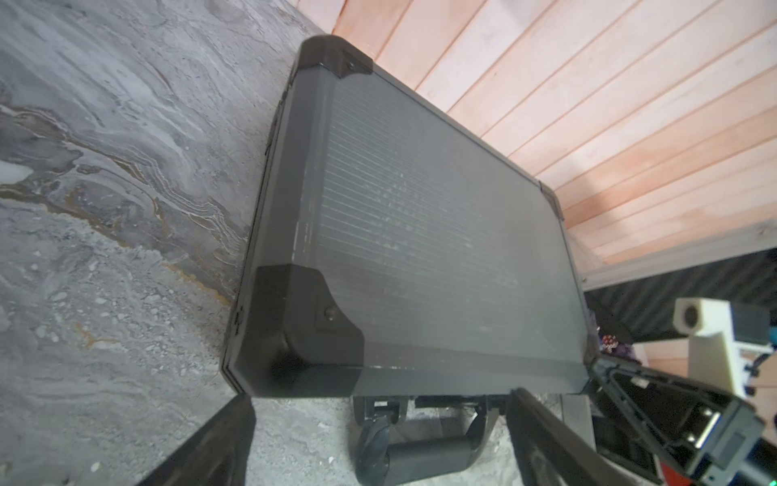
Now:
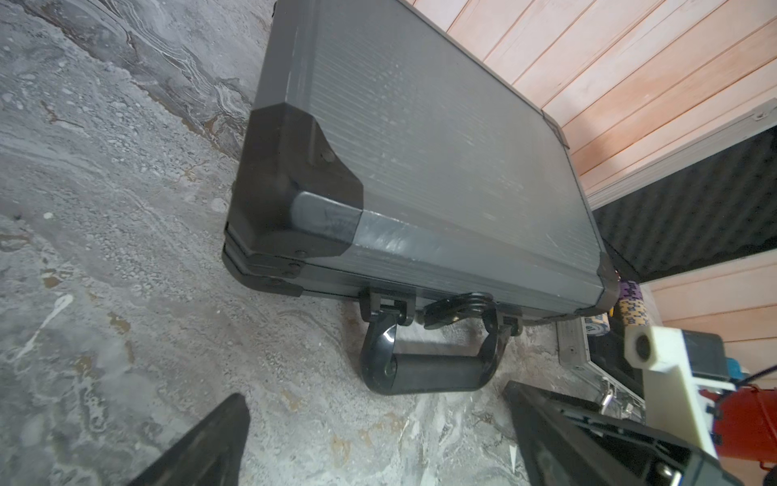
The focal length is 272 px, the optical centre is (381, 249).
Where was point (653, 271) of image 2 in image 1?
[646, 334]
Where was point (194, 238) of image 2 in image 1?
hidden
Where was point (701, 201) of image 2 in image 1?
[698, 288]
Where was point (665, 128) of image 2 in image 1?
[662, 190]
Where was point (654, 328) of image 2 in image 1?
moved
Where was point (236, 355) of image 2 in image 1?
out of view
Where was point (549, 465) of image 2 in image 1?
on the gripper
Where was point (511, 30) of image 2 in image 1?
[523, 102]
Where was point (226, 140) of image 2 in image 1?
hidden
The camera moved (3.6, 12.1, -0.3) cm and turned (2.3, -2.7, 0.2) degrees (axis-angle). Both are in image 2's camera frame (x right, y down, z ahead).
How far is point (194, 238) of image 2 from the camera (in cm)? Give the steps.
Match in image 1: hidden, so can't triangulate
Estimated depth ≈ 16.7 cm
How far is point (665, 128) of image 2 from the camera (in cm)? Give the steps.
Match in image 1: (662, 190)
Lens distortion: small, but non-square pixels can throw off triangulation
Estimated depth ≈ 50.4 cm
